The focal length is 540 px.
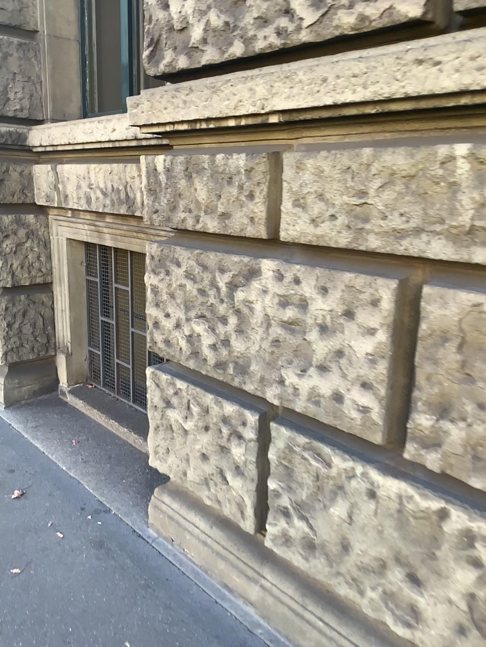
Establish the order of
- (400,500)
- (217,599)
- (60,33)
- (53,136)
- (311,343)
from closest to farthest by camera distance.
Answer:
(400,500), (311,343), (217,599), (53,136), (60,33)

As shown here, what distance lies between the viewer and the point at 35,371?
3617 mm

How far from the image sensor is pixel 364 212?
134 cm

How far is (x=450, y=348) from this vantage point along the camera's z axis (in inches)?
48.0

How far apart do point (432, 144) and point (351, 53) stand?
0.31 metres

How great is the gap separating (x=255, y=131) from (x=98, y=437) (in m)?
2.12

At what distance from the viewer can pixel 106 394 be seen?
11.6 ft

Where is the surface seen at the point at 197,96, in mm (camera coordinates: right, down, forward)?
(-140, -692, 1686)

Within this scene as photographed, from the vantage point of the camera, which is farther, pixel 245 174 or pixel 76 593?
pixel 76 593

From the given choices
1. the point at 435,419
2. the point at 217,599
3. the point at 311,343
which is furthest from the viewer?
the point at 217,599

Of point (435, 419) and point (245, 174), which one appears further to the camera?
point (245, 174)

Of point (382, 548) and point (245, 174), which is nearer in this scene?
point (382, 548)

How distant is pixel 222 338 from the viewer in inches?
71.3

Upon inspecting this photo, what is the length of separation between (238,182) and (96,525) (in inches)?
63.3

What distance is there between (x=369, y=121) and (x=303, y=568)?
1348 mm

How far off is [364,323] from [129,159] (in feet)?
5.61

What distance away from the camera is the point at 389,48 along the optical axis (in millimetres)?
1212

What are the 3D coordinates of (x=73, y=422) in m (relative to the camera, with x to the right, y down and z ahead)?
(-1.03, 0.65, 3.29)

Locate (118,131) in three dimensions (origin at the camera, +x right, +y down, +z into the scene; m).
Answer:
(-0.60, -0.90, 2.60)

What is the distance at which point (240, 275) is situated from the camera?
5.58 feet

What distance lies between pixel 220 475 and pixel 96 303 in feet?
6.10

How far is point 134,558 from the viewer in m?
2.14

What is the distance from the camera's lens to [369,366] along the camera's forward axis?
4.60ft
